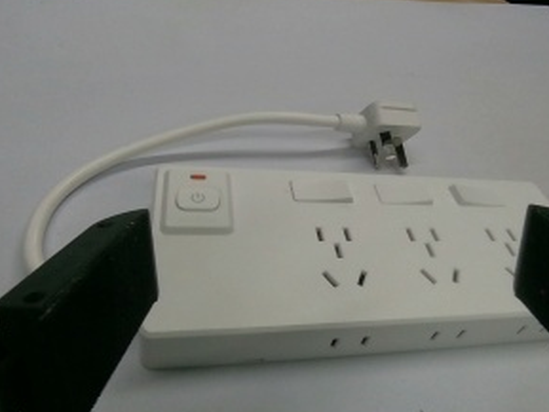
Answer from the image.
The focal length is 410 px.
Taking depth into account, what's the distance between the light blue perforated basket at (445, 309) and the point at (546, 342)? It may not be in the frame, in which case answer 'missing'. missing
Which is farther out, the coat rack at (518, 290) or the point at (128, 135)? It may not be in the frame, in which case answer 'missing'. missing
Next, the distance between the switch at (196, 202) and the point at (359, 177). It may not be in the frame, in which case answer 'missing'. Around 3.4 inches.
